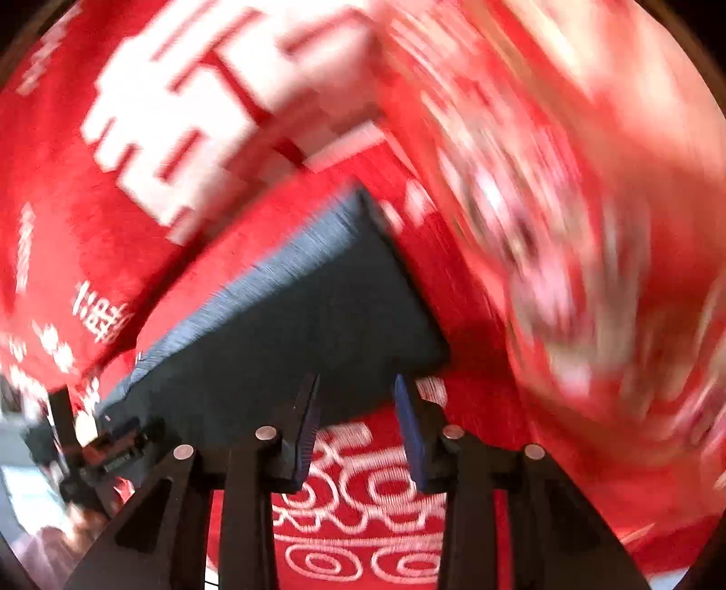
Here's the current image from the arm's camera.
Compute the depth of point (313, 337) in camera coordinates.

~18.0 cm

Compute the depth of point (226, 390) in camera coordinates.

~21.0 cm

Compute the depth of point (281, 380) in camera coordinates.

~18.6 cm

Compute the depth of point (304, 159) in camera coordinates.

~26.5 cm

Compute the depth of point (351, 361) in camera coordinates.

~16.7 cm

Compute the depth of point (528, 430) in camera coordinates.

~12.2 cm

